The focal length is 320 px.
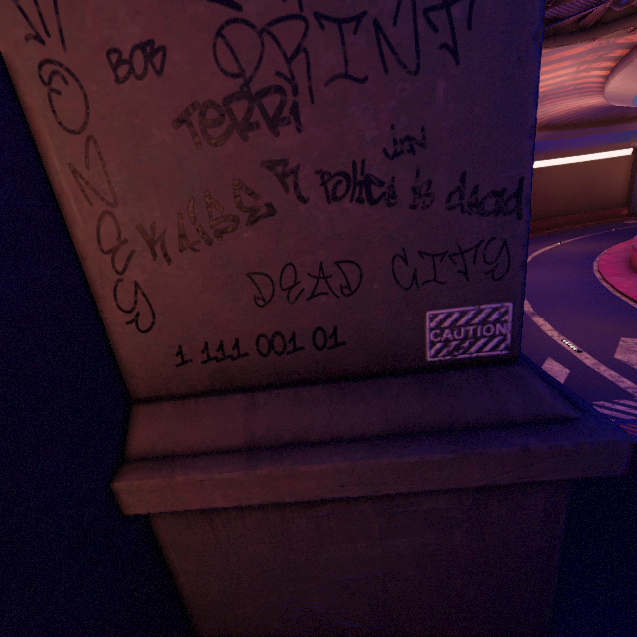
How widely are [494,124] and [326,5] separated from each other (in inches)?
67.8

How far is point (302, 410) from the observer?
11.9 ft

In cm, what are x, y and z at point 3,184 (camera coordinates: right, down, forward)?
(-261, -111, 264)

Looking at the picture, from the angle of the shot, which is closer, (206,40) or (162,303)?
(206,40)

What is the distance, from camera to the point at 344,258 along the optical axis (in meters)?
3.25

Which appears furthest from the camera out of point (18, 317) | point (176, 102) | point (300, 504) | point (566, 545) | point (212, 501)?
point (566, 545)

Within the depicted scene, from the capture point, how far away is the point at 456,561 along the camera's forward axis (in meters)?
4.02

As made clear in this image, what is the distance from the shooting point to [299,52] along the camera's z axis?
270 cm

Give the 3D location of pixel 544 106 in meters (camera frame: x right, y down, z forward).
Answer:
(18.93, -17.68, 26.62)

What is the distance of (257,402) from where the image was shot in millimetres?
3711

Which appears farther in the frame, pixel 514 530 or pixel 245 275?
pixel 514 530

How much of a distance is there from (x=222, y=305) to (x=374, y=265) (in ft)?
5.50

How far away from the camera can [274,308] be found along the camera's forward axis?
345 cm

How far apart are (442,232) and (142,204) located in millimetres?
2965

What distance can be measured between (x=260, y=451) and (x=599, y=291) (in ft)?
74.4

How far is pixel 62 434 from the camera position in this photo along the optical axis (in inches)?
114

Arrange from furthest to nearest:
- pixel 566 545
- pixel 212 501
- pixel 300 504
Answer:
pixel 566 545 > pixel 300 504 > pixel 212 501

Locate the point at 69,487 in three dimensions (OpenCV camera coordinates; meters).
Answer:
(-2.28, 1.54, 2.91)

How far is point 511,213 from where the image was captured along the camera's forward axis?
3.07m

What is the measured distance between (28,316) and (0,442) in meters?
1.01

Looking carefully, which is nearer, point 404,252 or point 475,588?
point 404,252

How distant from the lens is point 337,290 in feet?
11.0

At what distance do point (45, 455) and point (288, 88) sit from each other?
380 centimetres
